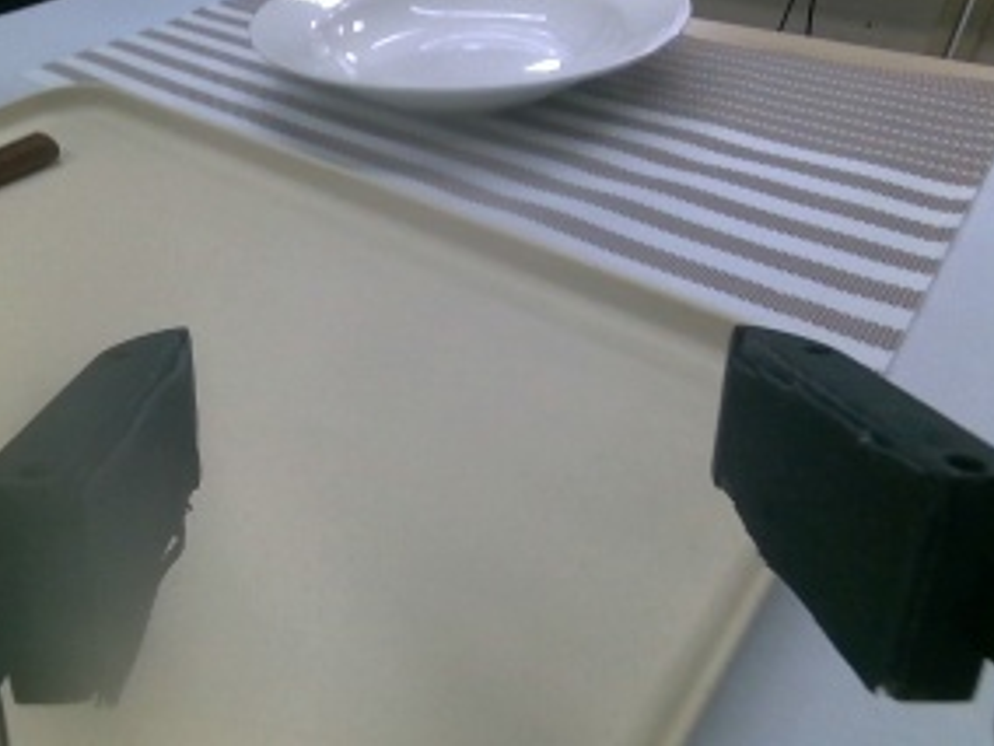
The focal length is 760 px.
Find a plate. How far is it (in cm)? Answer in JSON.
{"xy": [467, 29], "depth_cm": 42.4}
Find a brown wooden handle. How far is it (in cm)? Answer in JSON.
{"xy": [33, 152], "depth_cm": 33.4}
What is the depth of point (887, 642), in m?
0.070
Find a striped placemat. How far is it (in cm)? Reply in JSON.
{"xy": [761, 176], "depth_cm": 29.5}
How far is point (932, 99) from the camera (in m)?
0.338
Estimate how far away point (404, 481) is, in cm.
18.6
